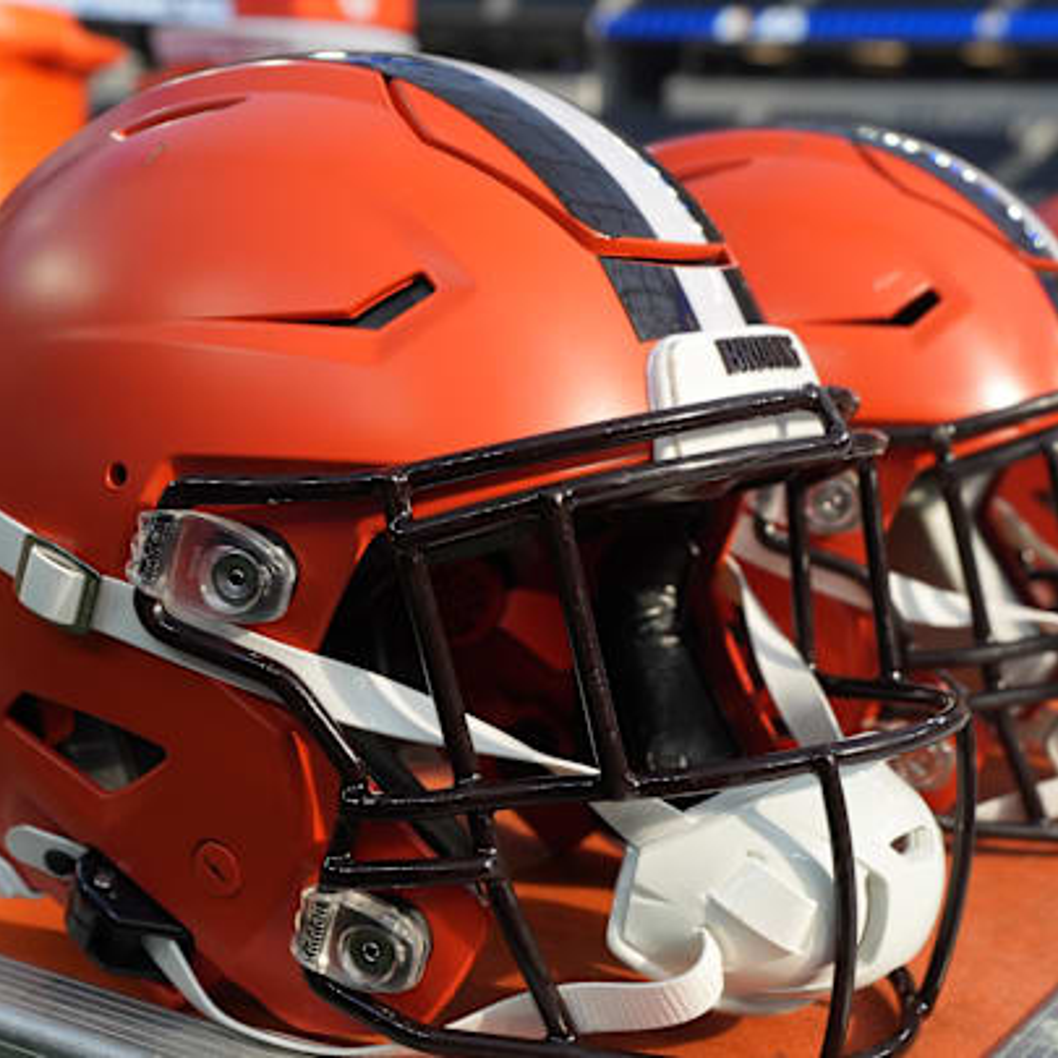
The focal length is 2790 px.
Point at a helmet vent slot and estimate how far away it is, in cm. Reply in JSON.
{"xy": [369, 312], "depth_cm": 70.8}
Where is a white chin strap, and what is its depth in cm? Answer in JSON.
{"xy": [677, 865], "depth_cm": 71.8}
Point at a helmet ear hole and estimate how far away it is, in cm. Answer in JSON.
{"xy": [87, 743], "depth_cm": 77.0}
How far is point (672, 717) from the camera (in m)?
0.792
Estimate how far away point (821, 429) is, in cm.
72.5
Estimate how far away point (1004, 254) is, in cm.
93.5
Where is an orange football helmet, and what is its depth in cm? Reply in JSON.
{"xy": [390, 573], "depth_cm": 73.8}
